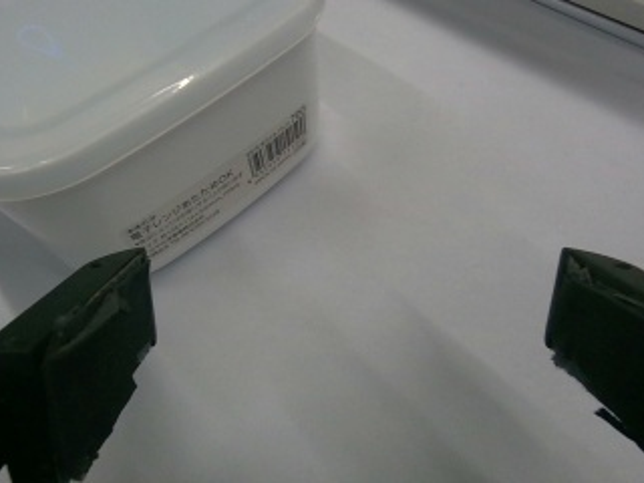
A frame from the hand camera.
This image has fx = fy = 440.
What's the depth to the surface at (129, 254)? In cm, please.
8.2cm or so.
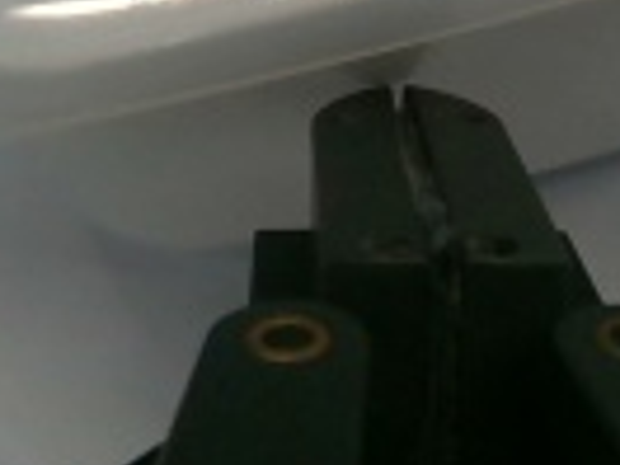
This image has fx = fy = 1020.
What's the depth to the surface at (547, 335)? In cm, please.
7.7cm or so.
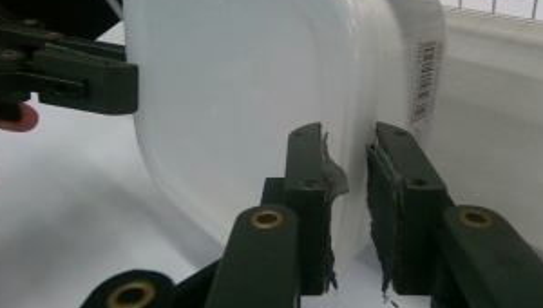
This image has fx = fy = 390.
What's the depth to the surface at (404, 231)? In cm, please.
7.5cm or so.
